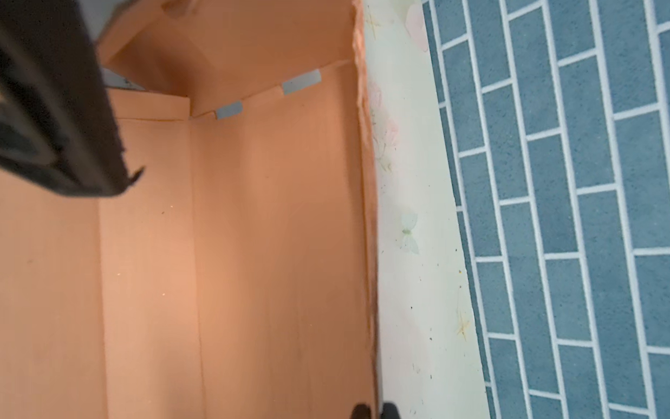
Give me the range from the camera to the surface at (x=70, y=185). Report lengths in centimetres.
Approximately 8.2 cm.
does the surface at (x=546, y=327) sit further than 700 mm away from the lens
no
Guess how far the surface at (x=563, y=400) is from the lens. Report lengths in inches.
Maybe 15.6 in.
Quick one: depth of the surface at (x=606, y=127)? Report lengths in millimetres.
339 mm from the camera.
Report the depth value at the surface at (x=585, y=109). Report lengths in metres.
About 0.350 m from the camera.
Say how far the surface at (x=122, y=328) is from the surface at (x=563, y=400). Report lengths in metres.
roughly 0.450 m
